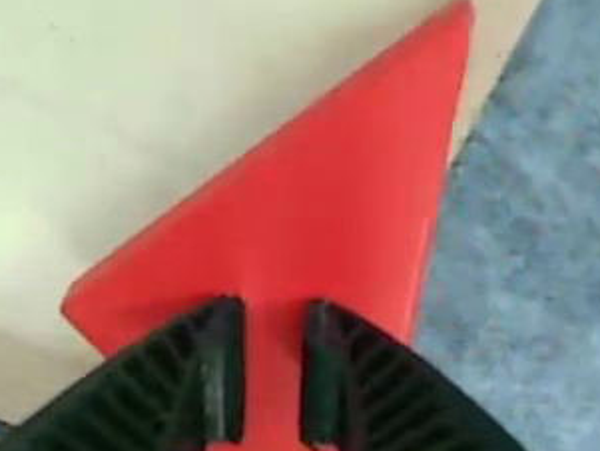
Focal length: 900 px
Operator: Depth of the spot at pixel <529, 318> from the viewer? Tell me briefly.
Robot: Looks like 0.142 metres.
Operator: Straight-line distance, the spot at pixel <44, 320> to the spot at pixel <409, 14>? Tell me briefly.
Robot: Approximately 0.073 metres.
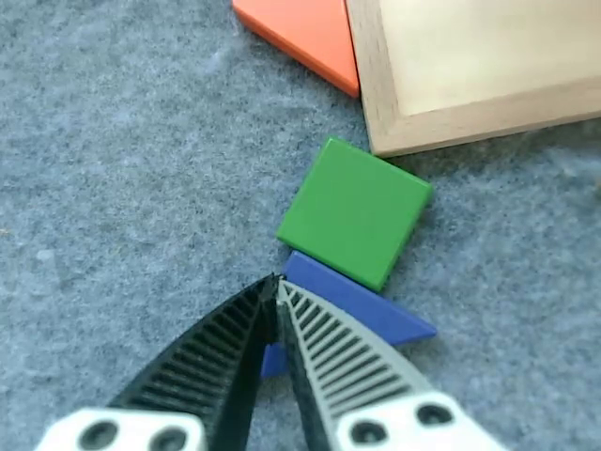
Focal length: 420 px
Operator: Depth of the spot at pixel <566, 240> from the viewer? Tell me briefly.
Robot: Looks like 0.126 metres.
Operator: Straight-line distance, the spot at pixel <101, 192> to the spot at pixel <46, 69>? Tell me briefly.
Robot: Approximately 0.050 metres.
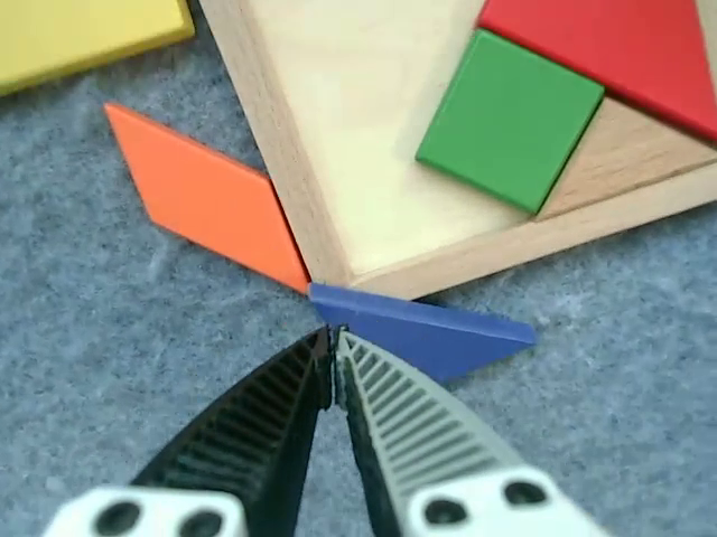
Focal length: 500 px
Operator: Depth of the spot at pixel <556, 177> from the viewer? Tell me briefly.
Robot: Looks like 0.131 metres.
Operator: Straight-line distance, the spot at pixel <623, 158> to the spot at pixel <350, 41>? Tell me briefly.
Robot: Approximately 0.076 metres.
